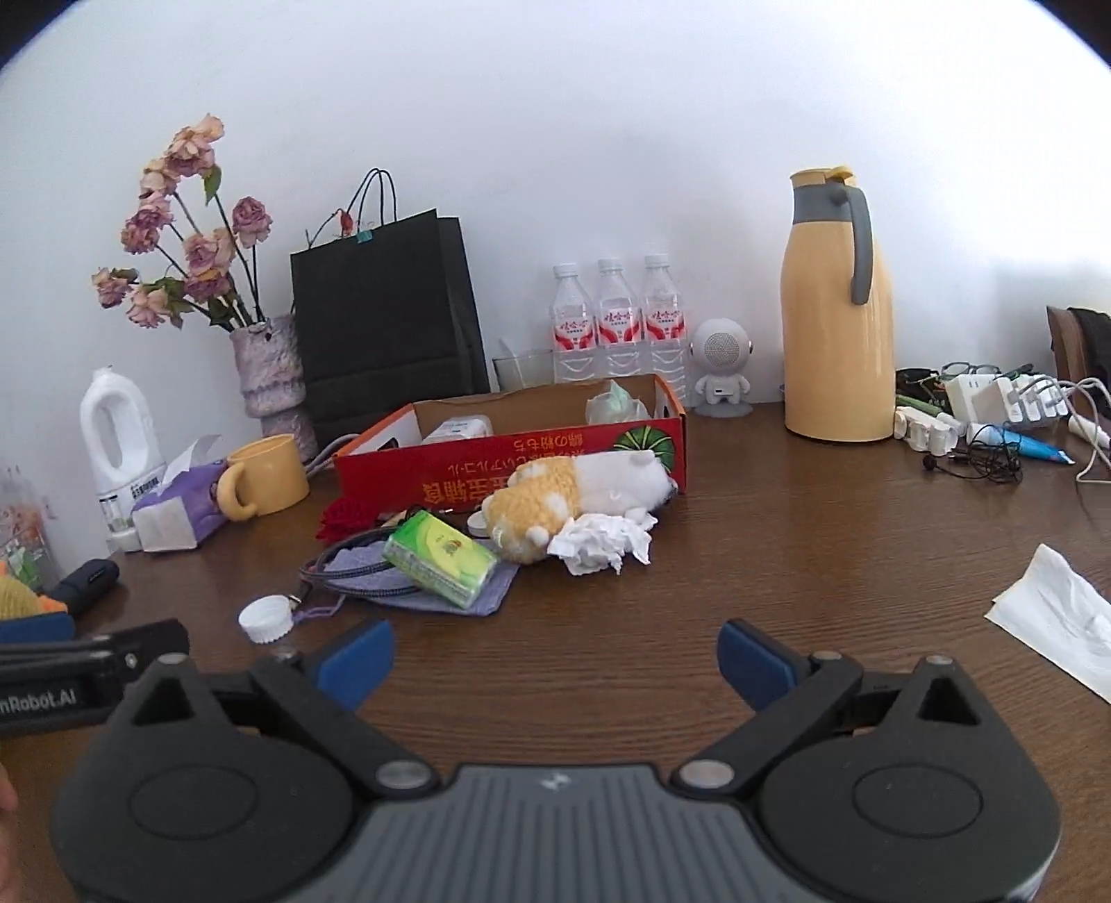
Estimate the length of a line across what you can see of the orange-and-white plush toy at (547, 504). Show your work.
Physical span ~ 13.0 cm
Endpoints: (487, 529), (658, 460)
Span in pixels = sqrt((658 - 487)**2 + (529 - 460)**2) = 184 px
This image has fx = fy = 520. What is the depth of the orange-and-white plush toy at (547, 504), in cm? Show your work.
Depth = focal length * physical span / span in pixels = 520 * 13.0 / 184 = 36.7 cm
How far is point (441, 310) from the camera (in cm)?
63.0
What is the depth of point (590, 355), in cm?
69.0
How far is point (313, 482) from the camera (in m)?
0.652
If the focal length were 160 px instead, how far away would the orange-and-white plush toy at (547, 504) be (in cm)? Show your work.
Depth = focal length * physical span / span in pixels = 160 * 13.0 / 184 = 11.3 cm
